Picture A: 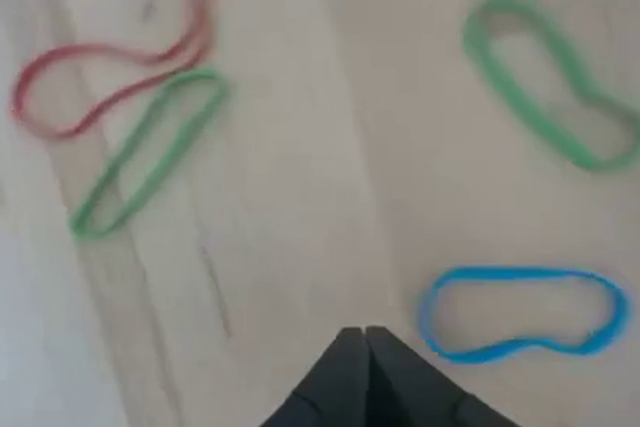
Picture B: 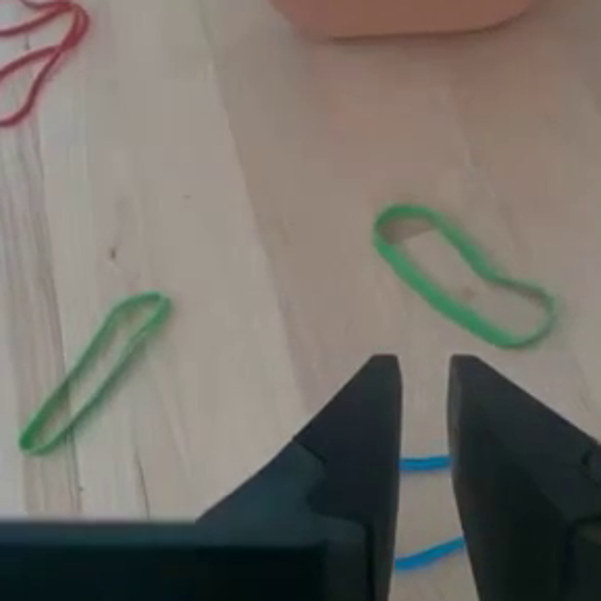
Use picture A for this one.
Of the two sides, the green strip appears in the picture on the left.
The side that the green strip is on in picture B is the right.
